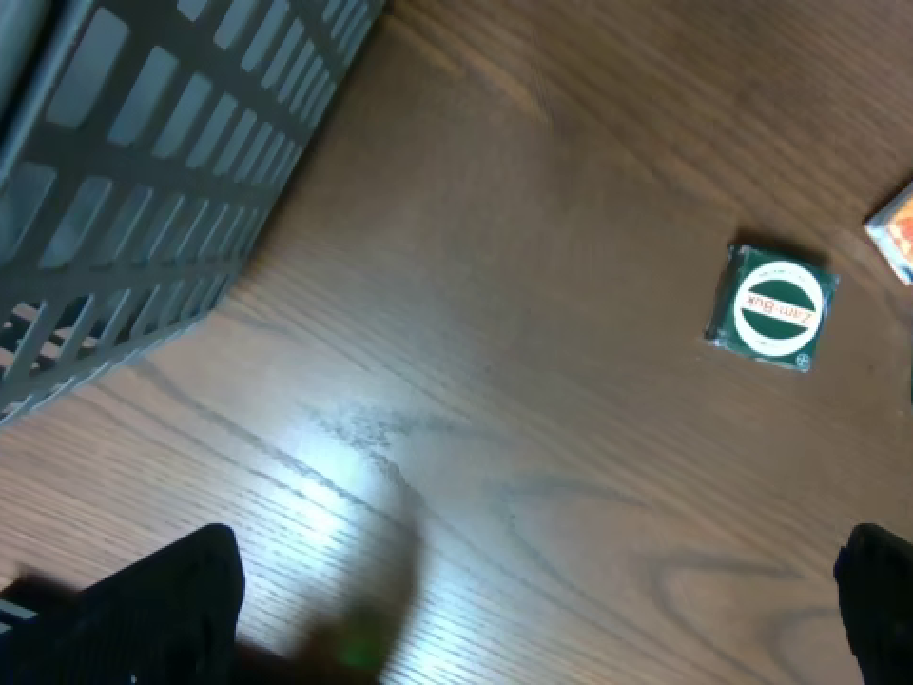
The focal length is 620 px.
- Tell me the horizontal and vertical moves to align the end effector with the grey basket at (164, 117).
- left 10.2 centimeters; up 5.4 centimeters
- How far must you still advance to be level with the grey basket at (164, 117)?
- 11.0 centimeters
